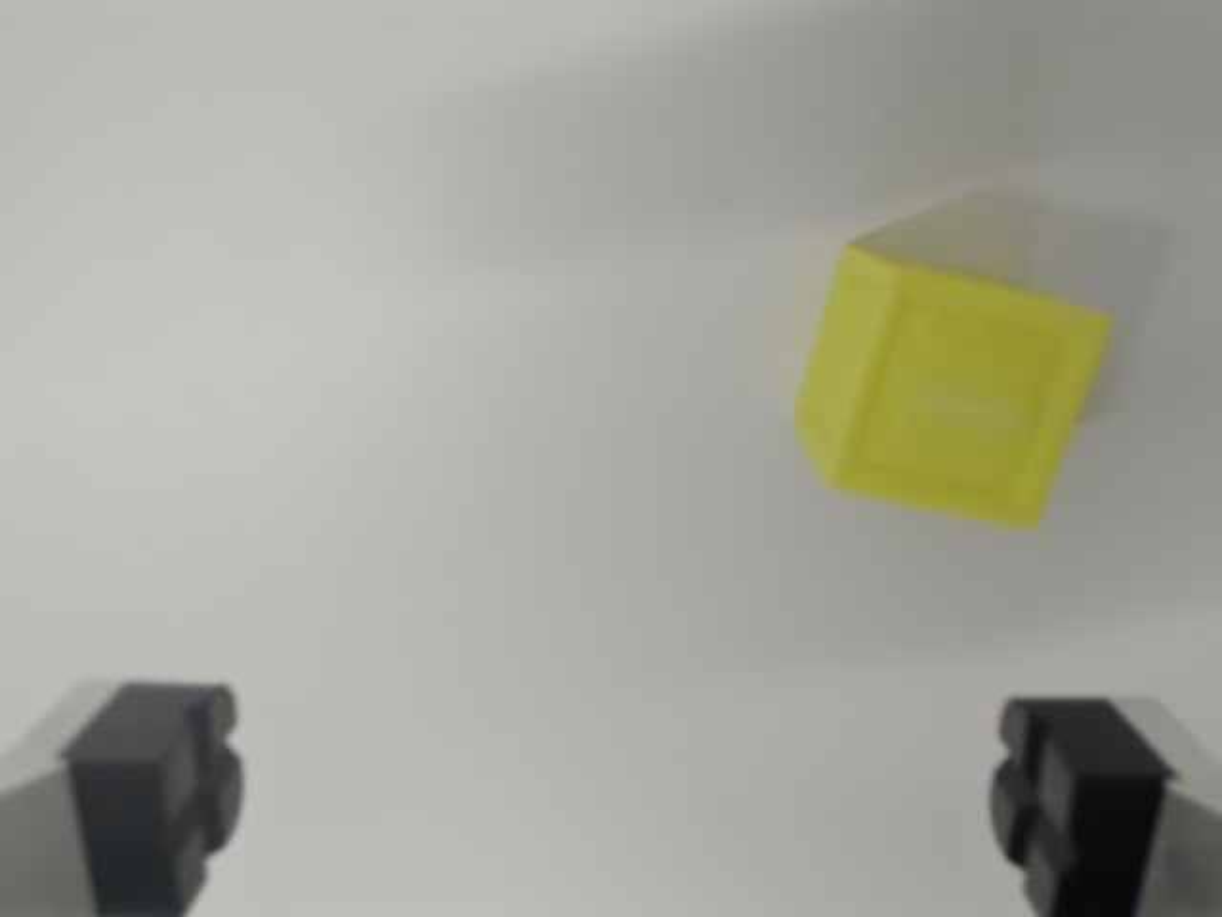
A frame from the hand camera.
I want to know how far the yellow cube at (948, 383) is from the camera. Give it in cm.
22.7
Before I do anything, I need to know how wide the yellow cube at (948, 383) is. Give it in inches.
2.7
